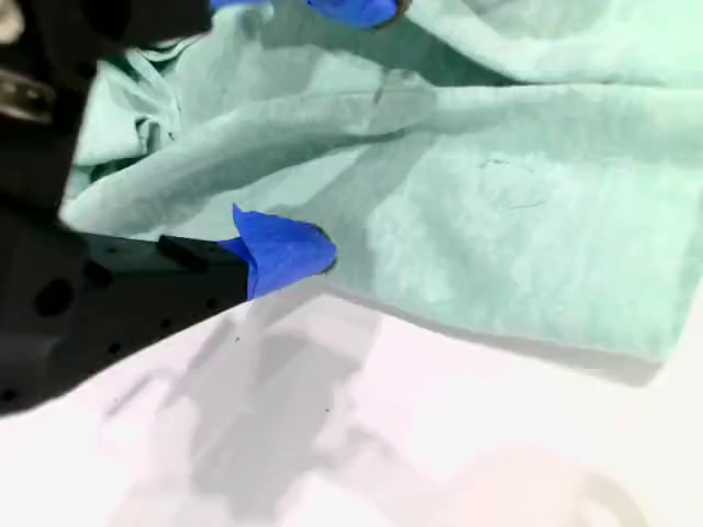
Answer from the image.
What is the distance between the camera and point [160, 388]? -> 182 millimeters from the camera.
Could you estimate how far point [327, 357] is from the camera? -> About 158 millimeters.
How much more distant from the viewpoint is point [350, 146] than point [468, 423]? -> Close to 23 millimeters.
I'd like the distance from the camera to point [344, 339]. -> Around 157 millimeters.
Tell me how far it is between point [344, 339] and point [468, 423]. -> roughly 48 millimeters
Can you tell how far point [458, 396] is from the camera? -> Maybe 138 millimeters.
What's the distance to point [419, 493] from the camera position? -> The depth is 136 millimeters.
